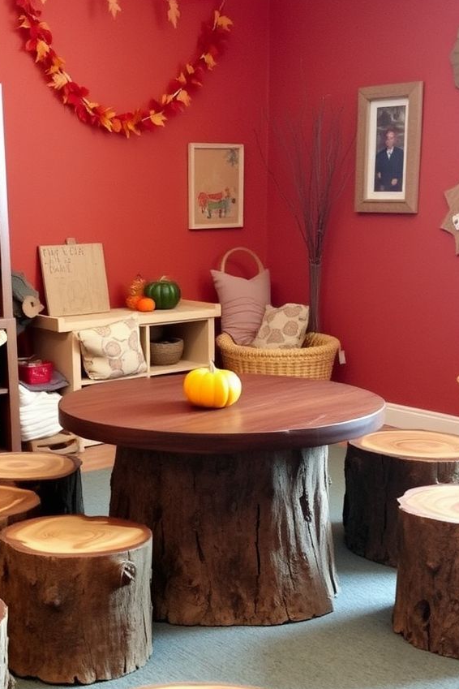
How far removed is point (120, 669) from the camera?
2695 millimetres

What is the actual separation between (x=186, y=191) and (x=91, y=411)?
308 centimetres

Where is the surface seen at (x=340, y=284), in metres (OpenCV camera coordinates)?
(0.65, -0.35, 5.89)

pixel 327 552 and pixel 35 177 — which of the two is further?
pixel 35 177

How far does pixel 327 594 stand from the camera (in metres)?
3.17

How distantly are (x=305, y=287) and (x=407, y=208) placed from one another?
95 centimetres

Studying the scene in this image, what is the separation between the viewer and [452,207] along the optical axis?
5219mm

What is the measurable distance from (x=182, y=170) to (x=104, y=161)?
0.56m

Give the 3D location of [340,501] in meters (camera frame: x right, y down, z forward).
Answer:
(0.48, 0.69, 4.34)

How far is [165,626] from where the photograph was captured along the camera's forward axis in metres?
3.04

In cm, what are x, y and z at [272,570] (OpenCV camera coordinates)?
(14, 70, 307)

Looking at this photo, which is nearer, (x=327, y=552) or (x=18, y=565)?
(x=18, y=565)

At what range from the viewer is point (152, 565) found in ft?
10.3

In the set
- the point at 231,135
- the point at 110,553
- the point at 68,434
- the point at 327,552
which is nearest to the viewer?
the point at 110,553

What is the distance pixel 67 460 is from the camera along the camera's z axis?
11.3 feet

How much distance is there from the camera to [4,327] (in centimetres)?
476

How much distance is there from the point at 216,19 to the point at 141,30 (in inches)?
19.9

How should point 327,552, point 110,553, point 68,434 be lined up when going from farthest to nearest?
point 68,434
point 327,552
point 110,553

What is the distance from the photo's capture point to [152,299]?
5561 mm

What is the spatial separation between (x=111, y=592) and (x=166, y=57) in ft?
12.8

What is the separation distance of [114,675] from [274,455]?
81 centimetres

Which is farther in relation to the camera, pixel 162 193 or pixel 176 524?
pixel 162 193

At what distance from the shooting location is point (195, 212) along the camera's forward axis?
598 centimetres
